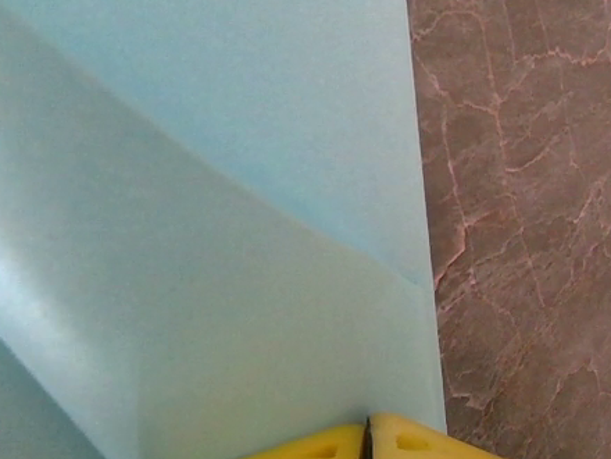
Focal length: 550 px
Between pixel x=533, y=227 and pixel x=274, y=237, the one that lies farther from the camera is pixel x=533, y=227.
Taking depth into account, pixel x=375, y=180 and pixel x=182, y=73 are 1.3 inches apart.
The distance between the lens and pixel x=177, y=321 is 2.7 inches.
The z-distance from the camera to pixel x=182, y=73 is 2.6 inches.
